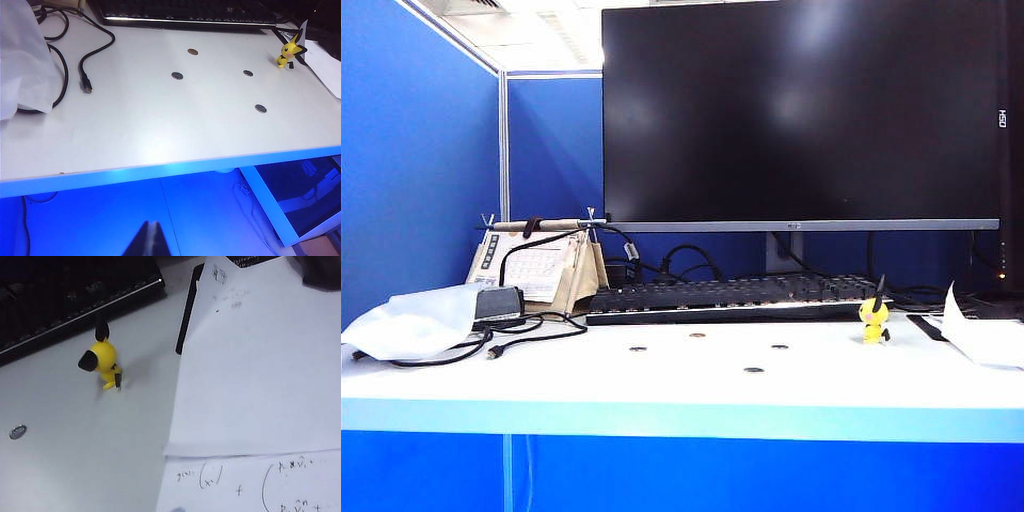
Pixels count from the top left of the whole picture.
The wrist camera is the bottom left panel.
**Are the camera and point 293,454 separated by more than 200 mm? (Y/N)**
Y

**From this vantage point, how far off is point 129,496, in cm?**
Approximately 28.6 cm

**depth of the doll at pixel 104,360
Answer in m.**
Approximately 0.373 m

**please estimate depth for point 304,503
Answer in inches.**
Approximately 9.4 in

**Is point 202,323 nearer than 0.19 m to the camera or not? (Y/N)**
N

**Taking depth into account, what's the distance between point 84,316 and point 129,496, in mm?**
Approximately 285 mm

